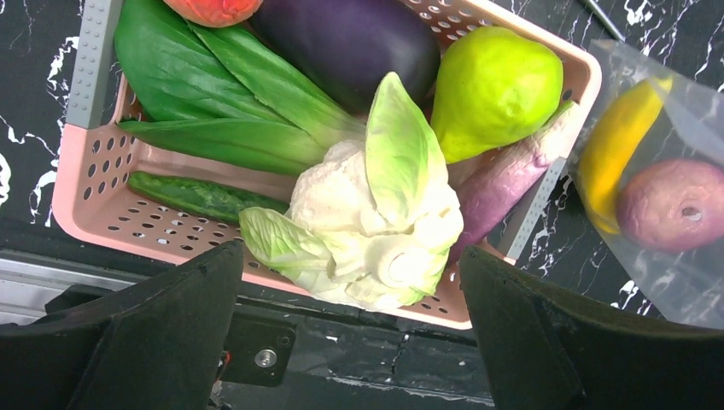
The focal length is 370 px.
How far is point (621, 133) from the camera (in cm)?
27.9
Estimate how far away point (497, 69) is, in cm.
19.8
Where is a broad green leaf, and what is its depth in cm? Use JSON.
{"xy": [254, 144], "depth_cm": 22.9}
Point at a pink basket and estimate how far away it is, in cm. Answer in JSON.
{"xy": [113, 219], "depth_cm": 23.4}
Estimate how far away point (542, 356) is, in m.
0.09
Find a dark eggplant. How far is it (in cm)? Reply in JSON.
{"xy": [347, 40], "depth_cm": 21.6}
